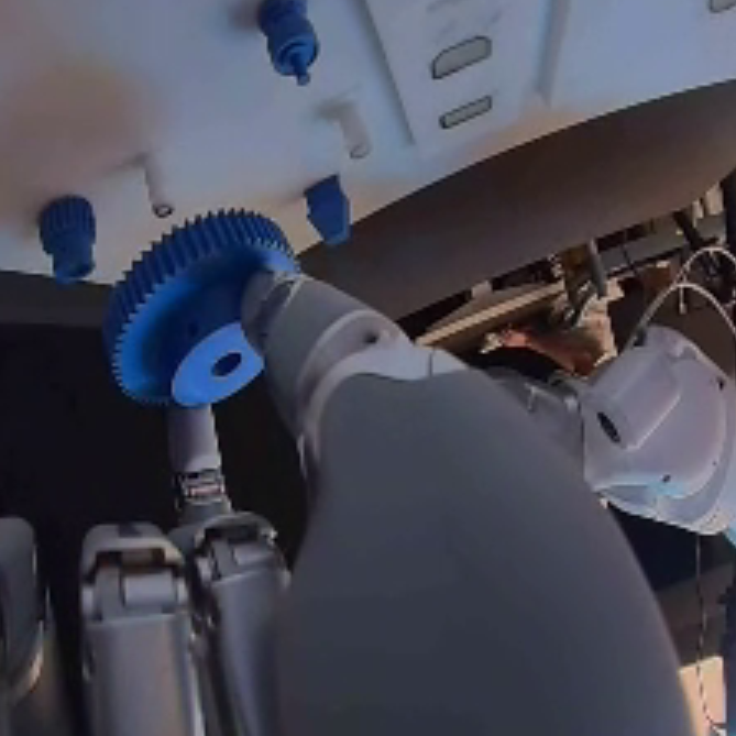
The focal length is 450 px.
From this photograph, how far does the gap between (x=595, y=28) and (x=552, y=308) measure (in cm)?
159.4

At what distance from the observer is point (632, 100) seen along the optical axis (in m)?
0.221

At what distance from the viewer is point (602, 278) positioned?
3.982 feet

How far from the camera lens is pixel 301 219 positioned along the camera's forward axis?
251mm

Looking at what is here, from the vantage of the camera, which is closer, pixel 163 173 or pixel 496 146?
pixel 163 173

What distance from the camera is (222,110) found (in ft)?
0.476

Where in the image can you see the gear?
(193, 305)

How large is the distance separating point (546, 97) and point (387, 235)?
0.532 feet

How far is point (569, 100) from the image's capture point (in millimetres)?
206

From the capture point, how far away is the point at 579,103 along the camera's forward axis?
0.212 metres

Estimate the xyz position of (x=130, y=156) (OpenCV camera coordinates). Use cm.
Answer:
(-8.2, -6.4, 14.1)

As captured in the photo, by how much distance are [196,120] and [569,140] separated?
0.801 feet

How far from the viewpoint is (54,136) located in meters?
0.113

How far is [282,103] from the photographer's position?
0.514 feet

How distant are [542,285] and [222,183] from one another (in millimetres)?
1531

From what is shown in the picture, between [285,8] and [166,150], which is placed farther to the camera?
[166,150]

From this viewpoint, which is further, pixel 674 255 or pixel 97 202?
pixel 674 255

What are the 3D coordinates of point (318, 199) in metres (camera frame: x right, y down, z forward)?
(-0.023, -0.067, 0.217)
